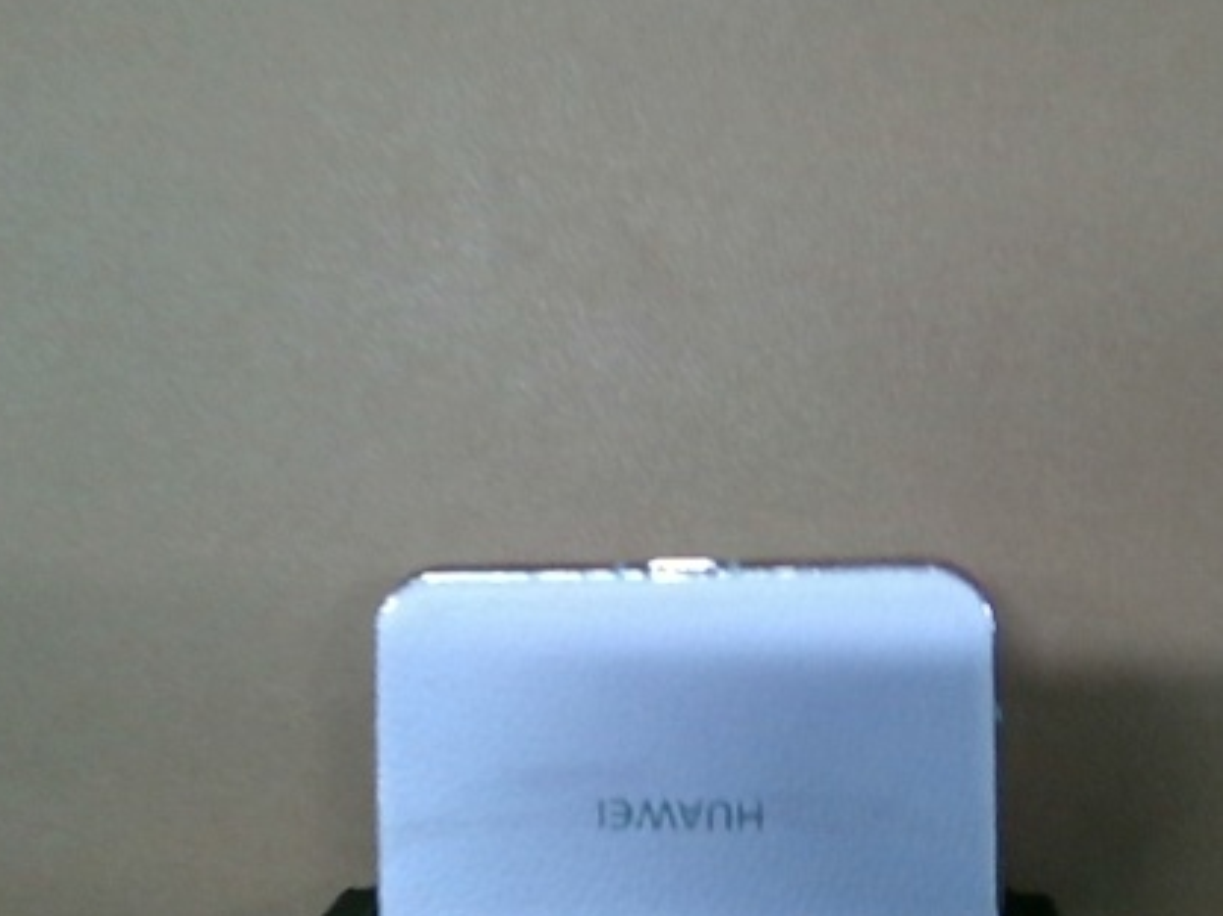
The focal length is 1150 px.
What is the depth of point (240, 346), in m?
0.15
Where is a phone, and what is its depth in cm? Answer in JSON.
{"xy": [691, 890], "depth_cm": 12.4}
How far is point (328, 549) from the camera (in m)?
0.15
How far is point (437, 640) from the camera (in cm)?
12.7
